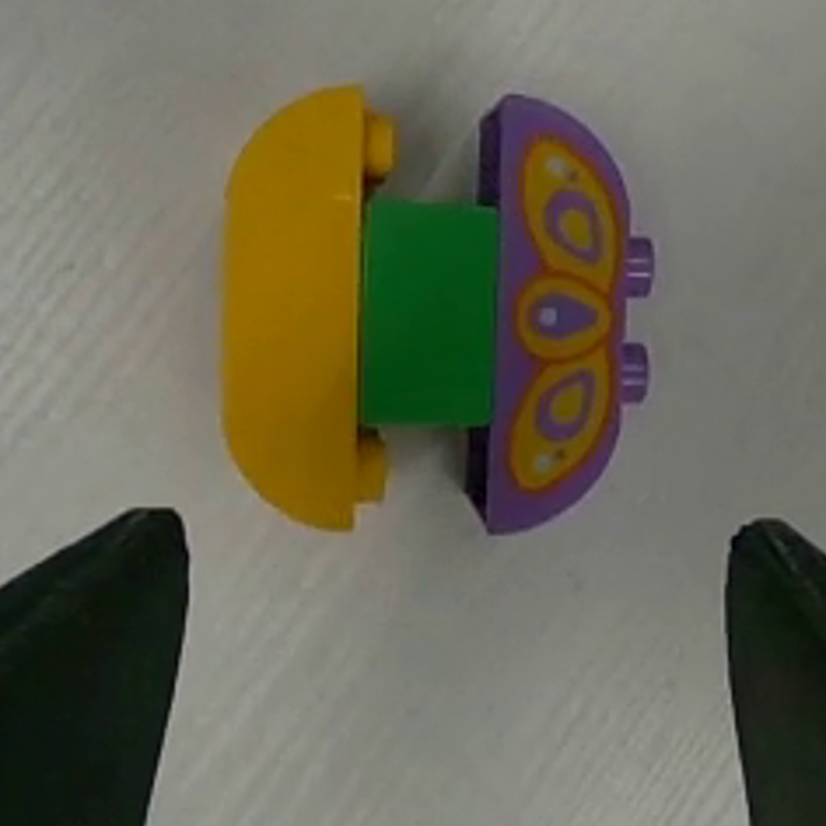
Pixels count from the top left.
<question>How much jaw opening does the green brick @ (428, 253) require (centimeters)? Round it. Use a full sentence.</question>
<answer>The span of the green brick @ (428, 253) from edge to edge is 2 cm.</answer>
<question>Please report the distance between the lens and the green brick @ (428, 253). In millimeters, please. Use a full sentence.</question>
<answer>The green brick @ (428, 253) appears at a camera distance of 193 mm.</answer>
